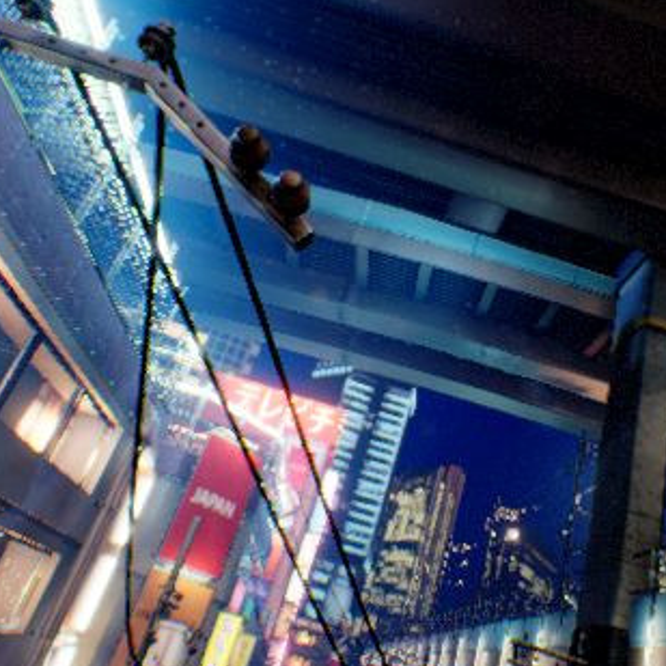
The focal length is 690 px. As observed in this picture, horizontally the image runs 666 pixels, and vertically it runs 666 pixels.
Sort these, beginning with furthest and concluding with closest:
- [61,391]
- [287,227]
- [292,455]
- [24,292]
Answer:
[292,455] > [61,391] > [24,292] > [287,227]

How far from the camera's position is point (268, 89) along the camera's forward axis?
80.2 ft

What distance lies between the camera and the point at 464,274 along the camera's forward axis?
31.3 metres

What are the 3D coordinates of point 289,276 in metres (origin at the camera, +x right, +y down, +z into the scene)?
(-1.95, -2.90, 35.36)

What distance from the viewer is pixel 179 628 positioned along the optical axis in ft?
51.3

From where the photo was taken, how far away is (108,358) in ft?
50.7

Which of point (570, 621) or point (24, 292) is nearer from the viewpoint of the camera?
point (24, 292)

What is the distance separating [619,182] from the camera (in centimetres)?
2324

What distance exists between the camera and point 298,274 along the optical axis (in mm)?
35420

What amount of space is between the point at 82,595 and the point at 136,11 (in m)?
18.9

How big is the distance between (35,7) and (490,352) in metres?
32.3

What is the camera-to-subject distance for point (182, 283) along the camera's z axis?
41417 mm

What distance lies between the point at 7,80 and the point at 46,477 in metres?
7.92

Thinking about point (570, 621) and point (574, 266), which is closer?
point (570, 621)

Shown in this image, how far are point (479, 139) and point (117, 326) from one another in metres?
14.4

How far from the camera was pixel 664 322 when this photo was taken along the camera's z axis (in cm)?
2462

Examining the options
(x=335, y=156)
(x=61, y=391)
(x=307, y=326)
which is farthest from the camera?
(x=307, y=326)

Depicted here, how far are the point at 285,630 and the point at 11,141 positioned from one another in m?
69.8

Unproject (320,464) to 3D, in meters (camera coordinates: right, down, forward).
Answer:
(-0.89, 14.12, 76.85)

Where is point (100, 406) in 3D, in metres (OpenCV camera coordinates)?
(-5.01, 1.57, 16.35)

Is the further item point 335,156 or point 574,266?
point 574,266

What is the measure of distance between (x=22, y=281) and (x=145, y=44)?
879cm

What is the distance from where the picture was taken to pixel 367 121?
79.2 feet
